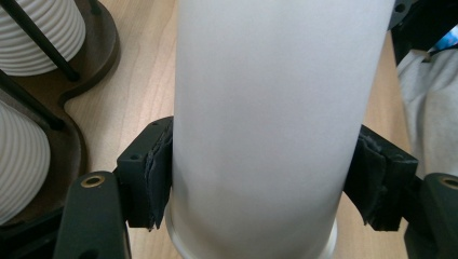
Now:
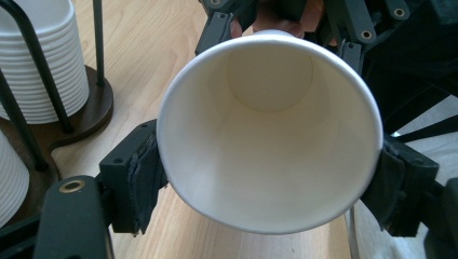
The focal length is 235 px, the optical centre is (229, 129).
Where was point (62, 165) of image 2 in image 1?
[79, 119]
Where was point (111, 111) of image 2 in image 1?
[118, 46]
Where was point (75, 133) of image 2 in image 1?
[82, 79]
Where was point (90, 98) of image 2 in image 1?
[88, 33]
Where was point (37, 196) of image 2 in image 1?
[62, 159]
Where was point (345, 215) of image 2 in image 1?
[411, 138]
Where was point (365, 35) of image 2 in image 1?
moved
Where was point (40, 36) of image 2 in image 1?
out of view
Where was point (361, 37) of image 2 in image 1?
moved
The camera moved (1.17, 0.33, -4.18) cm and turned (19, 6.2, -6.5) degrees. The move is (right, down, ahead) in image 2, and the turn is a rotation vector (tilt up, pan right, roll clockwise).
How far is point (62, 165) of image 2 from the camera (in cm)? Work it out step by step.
Match in image 1: (79, 119)
Lens distortion: small
Without the rotation = (79, 119) rotated by (-19, -6.2, 6.5) degrees = (33, 180)
Disparity in x = 33 - 62 = -29 px
Pixels from centre = 33 - 229 = -196 px
Depth = (focal length * move right - pixels from centre * move ahead) / disparity = (235 * 1.17 - (-196) * (-4.18)) / (-29) = (274.95 - 819.28) / (-29) = -544.33 / (-29) = 18.8 cm
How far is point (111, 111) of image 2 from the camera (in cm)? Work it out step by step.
Match in image 1: (118, 46)
Lens distortion: small
Without the rotation = (118, 46) rotated by (-19, -6.2, 6.5) degrees = (100, 112)
Disparity in x = 100 - 111 = -11 px
Pixels from centre = 100 - 229 = -129 px
Depth = (focal length * move right - pixels from centre * move ahead) / disparity = (235 * 1.17 - (-129) * (-4.18)) / (-11) = (274.95 - 539.22) / (-11) = -264.27 / (-11) = 24.0 cm
